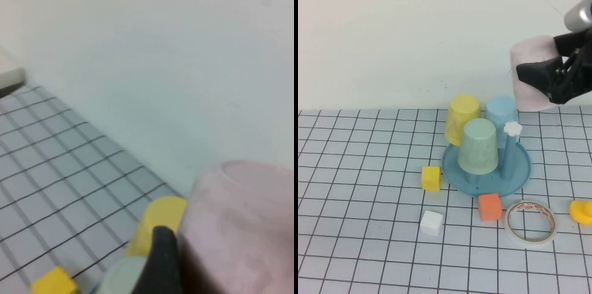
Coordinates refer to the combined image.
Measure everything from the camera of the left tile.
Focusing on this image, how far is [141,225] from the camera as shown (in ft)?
1.119

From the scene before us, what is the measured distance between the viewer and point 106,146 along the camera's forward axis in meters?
0.633

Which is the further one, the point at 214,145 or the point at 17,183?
the point at 17,183

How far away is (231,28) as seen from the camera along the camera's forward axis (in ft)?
1.270

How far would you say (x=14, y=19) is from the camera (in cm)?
68.2

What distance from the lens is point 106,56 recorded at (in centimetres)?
54.2

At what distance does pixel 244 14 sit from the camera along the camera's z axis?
14.62 inches

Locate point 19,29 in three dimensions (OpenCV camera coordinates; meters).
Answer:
(-0.236, -0.219, 0.684)

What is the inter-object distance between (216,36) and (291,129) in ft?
0.409

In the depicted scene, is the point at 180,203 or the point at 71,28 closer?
the point at 180,203

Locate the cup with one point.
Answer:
(259,221)

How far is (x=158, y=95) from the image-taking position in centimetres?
50.2

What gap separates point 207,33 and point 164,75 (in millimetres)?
87

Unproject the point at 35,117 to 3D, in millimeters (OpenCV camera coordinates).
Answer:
(-204, -55, 670)

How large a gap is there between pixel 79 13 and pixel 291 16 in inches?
12.28

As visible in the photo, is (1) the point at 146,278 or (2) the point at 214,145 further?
(2) the point at 214,145

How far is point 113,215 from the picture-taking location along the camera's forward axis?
1.730ft

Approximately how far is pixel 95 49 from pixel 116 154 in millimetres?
174
